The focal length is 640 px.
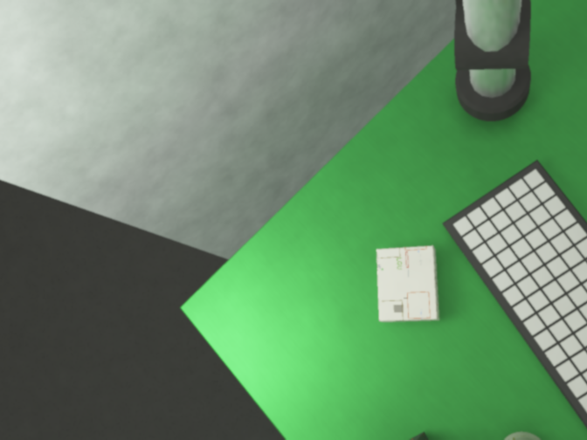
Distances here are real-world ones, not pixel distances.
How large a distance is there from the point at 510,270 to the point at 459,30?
0.27 meters

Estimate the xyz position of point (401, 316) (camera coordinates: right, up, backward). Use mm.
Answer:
(121, -108, -714)

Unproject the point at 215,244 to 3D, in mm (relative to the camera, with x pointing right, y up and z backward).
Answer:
(-149, -46, -1235)

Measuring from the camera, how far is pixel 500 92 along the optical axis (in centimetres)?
71.3

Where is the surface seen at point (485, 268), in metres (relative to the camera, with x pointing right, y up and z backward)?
(0.215, -0.054, -0.708)

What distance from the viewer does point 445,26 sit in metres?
1.22

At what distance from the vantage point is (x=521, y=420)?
0.68 m

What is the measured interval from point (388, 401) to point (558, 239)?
0.26 meters

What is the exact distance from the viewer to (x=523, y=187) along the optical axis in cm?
71.3

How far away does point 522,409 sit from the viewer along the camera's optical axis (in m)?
0.68

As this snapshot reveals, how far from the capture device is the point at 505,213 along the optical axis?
71.6 centimetres

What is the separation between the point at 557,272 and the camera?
0.68m

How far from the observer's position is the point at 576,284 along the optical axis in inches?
26.62

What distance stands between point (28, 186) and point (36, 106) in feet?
0.40

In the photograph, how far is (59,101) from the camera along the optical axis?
70.5 centimetres

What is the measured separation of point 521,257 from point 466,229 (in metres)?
0.07
